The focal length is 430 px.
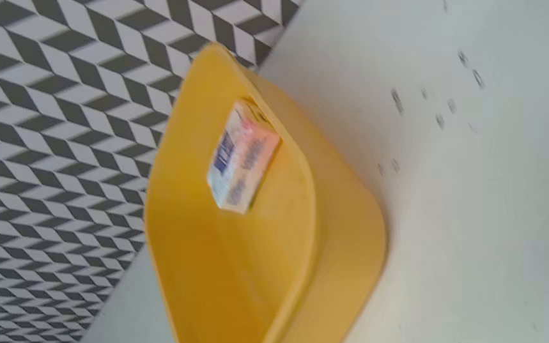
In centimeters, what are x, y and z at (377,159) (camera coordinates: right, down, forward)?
(6.5, -0.7, 26.6)

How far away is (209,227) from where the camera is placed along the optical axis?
0.401 meters

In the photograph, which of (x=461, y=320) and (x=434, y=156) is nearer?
(x=461, y=320)

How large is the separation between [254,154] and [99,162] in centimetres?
24.9

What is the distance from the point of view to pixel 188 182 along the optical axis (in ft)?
1.373

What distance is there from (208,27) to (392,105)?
224 millimetres

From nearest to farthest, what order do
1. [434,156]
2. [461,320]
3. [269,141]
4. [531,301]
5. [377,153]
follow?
1. [531,301]
2. [461,320]
3. [434,156]
4. [377,153]
5. [269,141]

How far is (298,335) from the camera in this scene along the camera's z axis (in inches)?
8.95

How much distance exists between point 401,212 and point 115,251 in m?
0.529

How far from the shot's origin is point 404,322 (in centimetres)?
21.9

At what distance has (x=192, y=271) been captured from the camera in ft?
1.152

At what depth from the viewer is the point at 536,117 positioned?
18.5 centimetres

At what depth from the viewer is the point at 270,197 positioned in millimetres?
349

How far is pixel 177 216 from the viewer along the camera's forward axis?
0.405 meters

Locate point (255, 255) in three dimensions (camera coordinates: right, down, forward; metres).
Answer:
(-0.013, 0.063, 0.350)

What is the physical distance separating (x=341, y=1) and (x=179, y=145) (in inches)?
6.92

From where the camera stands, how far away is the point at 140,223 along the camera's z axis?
632mm

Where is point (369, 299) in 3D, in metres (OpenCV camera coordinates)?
(0.056, 0.071, 0.244)

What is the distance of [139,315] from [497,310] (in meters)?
0.477

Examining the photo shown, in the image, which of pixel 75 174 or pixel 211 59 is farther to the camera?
pixel 75 174

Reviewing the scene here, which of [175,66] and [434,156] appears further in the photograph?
[175,66]

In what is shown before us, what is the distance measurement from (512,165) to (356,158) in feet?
0.361

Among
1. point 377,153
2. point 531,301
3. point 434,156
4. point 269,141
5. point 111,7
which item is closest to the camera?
point 531,301
